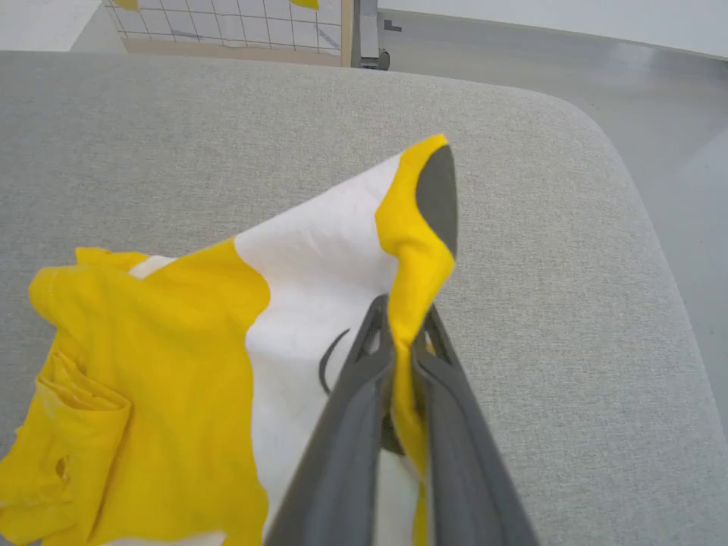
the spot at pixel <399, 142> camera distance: 11.5 inches
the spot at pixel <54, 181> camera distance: 9.9 inches
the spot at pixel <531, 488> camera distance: 7.7 inches
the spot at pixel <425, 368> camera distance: 3.1 inches
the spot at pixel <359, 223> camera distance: 4.1 inches
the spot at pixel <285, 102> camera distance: 12.1 inches
